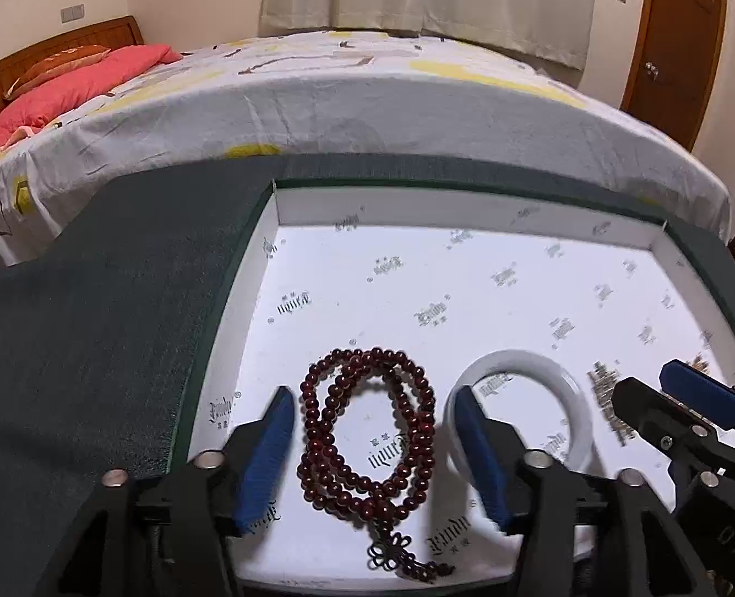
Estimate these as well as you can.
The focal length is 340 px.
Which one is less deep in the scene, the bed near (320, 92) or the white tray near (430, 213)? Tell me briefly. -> Going with the white tray.
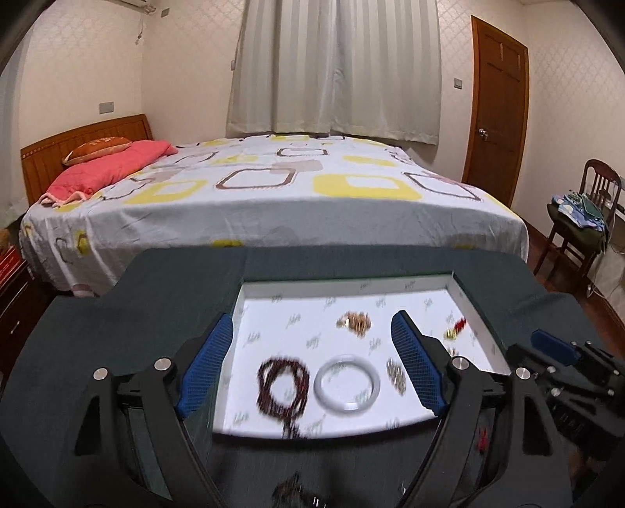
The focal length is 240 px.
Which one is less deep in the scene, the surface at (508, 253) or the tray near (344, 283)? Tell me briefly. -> Going with the tray near (344, 283).
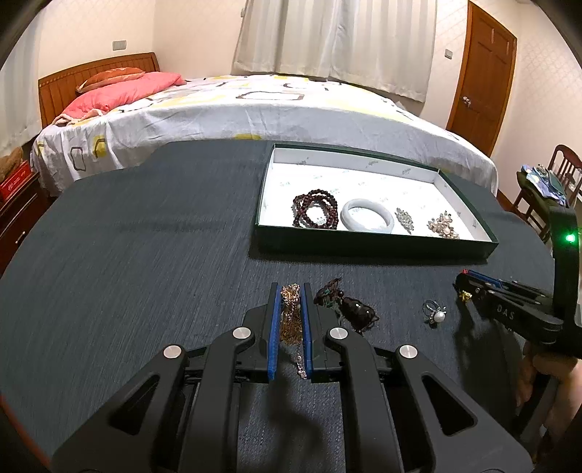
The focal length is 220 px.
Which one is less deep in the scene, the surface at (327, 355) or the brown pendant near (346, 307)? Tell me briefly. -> Going with the surface at (327, 355).
